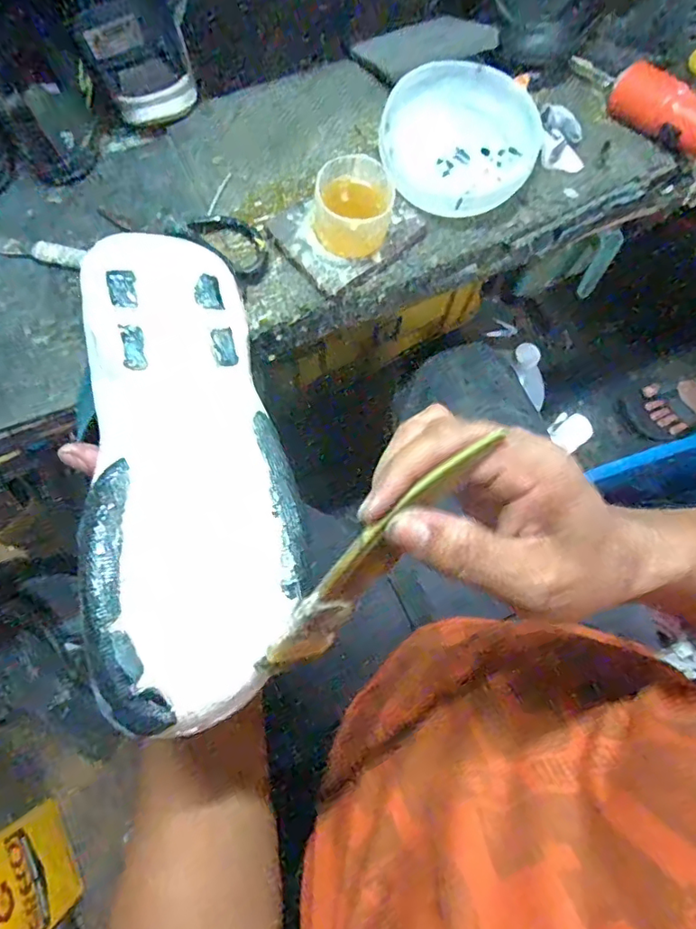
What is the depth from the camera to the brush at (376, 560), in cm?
21.8
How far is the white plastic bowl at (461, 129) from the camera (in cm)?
50.5
